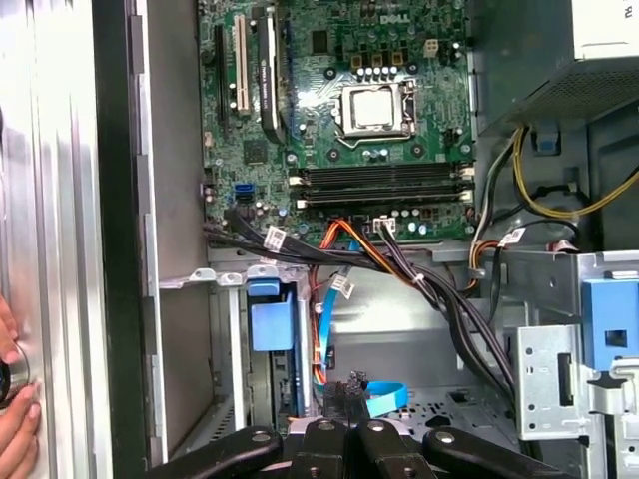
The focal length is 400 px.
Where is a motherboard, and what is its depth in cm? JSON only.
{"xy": [335, 100], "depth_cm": 36.0}
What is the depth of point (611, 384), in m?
0.205
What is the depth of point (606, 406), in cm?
20.5
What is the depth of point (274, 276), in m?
0.220
